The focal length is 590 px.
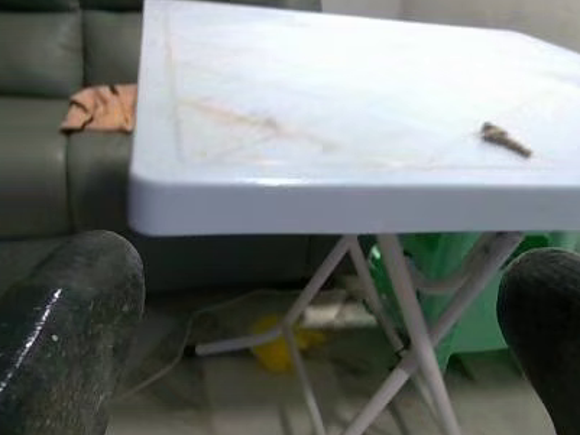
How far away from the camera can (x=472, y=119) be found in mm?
600

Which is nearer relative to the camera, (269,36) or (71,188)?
(269,36)

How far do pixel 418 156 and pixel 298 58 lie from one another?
0.331 meters

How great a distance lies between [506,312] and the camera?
0.102 metres

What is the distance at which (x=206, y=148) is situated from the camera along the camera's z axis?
45.6cm

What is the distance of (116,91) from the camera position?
1.334 m

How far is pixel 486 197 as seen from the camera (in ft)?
1.491

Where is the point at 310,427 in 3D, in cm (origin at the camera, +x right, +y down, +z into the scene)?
(3.9, 39.6, 111.5)

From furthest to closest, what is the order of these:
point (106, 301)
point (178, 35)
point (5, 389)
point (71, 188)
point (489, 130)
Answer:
point (71, 188) > point (178, 35) > point (489, 130) > point (106, 301) > point (5, 389)

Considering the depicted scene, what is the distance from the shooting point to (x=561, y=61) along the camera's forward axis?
923mm

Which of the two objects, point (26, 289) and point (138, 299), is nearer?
point (26, 289)

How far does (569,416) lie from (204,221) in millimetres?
345

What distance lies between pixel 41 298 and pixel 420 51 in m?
0.874

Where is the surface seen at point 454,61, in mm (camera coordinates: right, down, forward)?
(235, -222, 841)

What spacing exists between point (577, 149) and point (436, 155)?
15.8 centimetres

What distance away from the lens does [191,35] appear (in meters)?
0.810

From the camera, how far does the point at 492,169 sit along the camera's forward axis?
0.480 metres

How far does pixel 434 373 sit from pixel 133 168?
1.807 ft

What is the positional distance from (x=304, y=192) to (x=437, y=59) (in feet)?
1.670

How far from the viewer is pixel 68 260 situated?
0.084 meters

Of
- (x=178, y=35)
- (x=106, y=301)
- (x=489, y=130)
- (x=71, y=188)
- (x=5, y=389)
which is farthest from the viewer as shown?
(x=71, y=188)

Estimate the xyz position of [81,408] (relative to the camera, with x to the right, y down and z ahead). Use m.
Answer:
(-0.026, 0.024, 0.075)

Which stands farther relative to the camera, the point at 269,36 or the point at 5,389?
the point at 269,36
